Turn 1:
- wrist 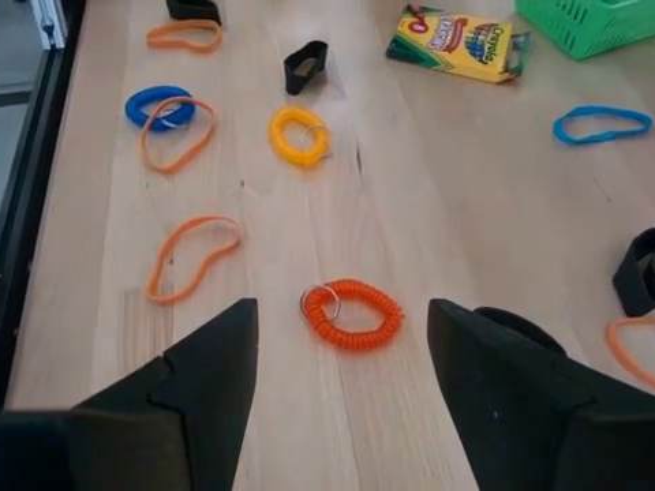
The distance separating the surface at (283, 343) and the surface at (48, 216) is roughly 19.5 centimetres.
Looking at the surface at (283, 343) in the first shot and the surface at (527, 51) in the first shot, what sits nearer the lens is the surface at (283, 343) in the first shot.
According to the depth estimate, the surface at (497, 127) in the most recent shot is 35.0 centimetres from the camera.
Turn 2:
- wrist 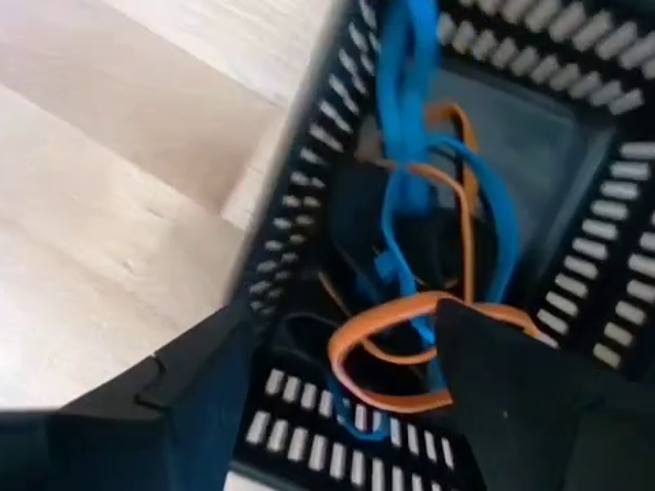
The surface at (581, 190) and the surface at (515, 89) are 4.3 centimetres apart.
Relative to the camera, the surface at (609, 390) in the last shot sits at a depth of 6.7 centimetres.
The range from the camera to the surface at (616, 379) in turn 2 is 7.1 centimetres.
